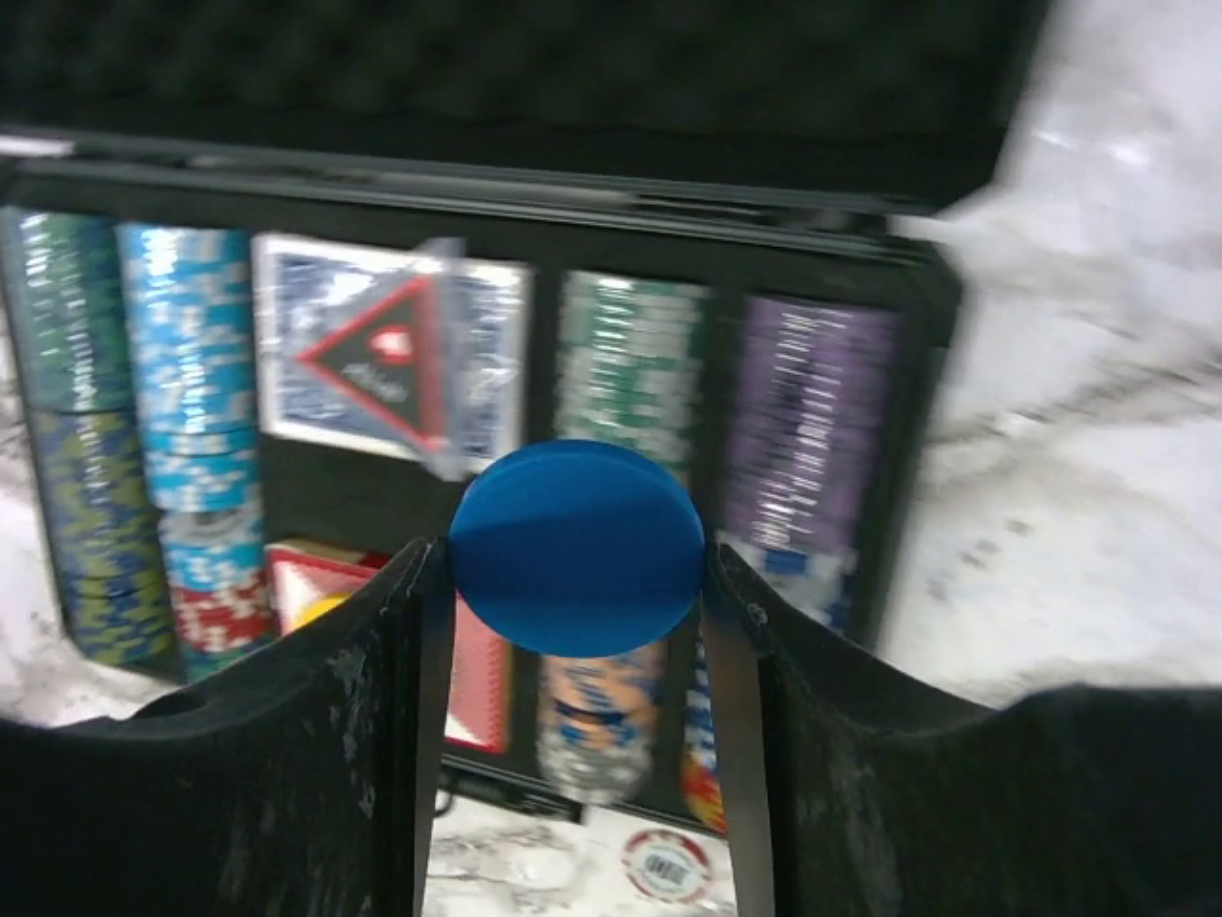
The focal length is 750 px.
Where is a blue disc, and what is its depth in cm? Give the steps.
Position in the image: (575, 535)
Edge pixels: (451, 548), (703, 548)
Apparent span = 703 - 451 = 252 px
Physical span ~ 4.7 cm
Distance = focal length * physical span / apparent span = 750 * 4.7 / 252 = 14.0 cm
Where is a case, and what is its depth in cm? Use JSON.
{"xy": [732, 148], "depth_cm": 20.0}
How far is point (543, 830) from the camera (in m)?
0.358
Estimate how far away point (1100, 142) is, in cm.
21.7
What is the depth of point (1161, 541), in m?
0.247
